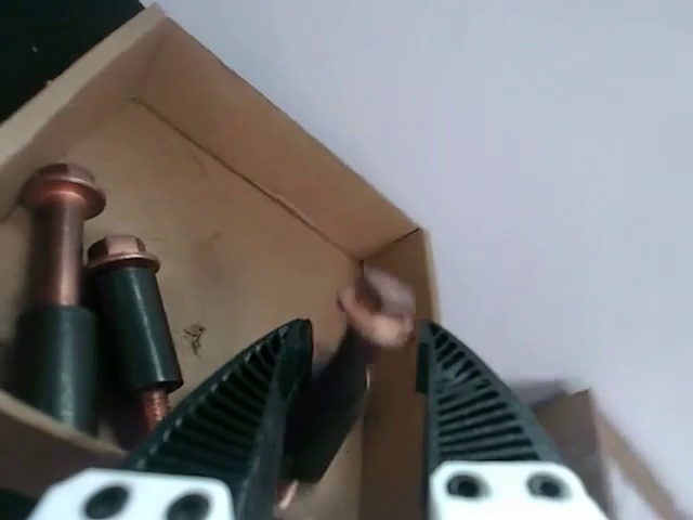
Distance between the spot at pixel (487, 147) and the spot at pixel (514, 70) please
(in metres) 0.036 metres
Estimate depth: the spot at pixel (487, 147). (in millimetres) 238 millimetres
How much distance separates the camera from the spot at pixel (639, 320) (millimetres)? 263 millimetres
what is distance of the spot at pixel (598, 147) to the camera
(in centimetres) 22.7 centimetres
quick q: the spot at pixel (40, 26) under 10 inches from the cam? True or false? true
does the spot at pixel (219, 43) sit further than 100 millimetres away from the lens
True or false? true
